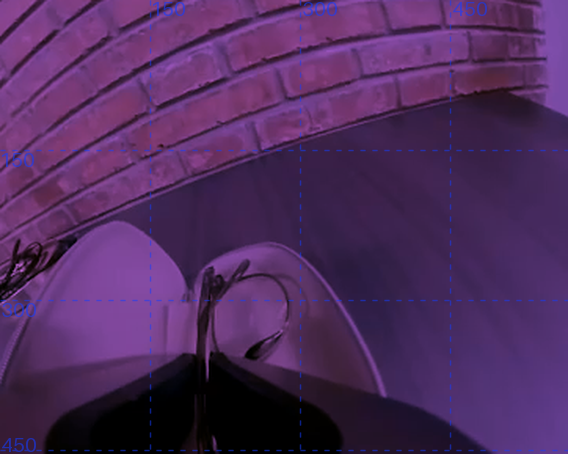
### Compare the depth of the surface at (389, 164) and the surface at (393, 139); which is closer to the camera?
The nearer one is the surface at (389, 164).

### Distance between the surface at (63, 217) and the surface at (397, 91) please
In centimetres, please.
About 63.7 centimetres.

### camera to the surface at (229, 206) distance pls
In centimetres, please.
Roughly 26.9 centimetres from the viewpoint.

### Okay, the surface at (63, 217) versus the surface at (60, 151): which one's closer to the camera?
Looks like the surface at (60, 151).

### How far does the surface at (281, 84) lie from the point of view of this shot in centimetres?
31.6 centimetres from the camera.

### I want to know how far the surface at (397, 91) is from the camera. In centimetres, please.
The camera is 36.0 centimetres from the surface at (397, 91).

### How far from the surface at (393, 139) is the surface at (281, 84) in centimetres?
Somewhere around 16.5 centimetres.

